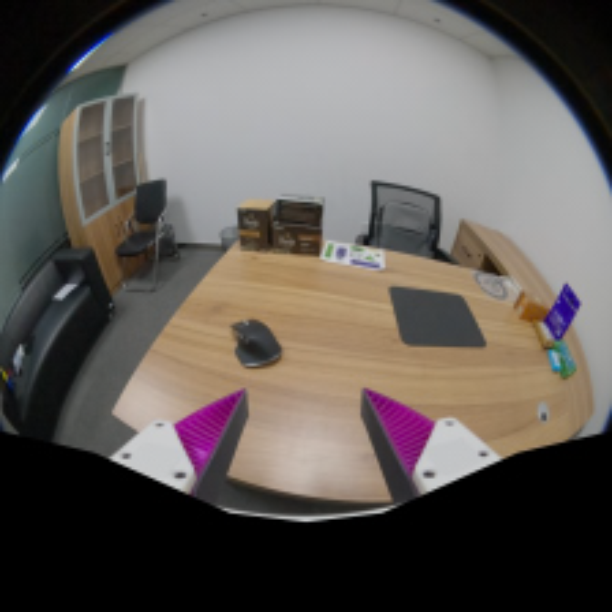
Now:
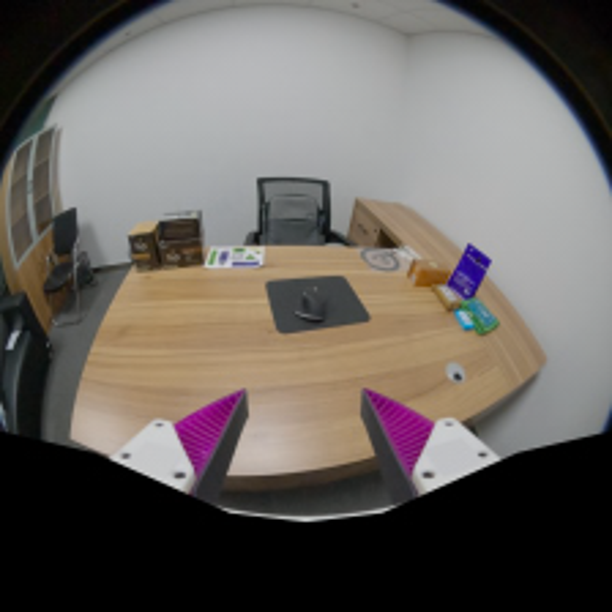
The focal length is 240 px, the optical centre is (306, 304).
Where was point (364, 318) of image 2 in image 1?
[481, 343]
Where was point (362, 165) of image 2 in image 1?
[466, 186]
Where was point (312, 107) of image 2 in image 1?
[420, 119]
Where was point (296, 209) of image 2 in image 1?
[409, 218]
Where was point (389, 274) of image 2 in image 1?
[499, 302]
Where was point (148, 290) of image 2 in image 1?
[254, 271]
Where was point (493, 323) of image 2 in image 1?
[572, 368]
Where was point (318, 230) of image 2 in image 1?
[428, 245]
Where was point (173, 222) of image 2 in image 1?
[293, 204]
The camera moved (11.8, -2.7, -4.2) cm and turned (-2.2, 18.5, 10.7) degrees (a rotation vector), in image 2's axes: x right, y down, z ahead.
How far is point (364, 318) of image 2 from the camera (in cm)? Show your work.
In image 1: (481, 343)
Lens distortion: too large to triangulate
Estimated depth ~ 63.0 cm
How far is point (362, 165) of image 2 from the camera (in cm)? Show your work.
In image 1: (466, 186)
Lens distortion: too large to triangulate
Estimated depth ~ 169.4 cm
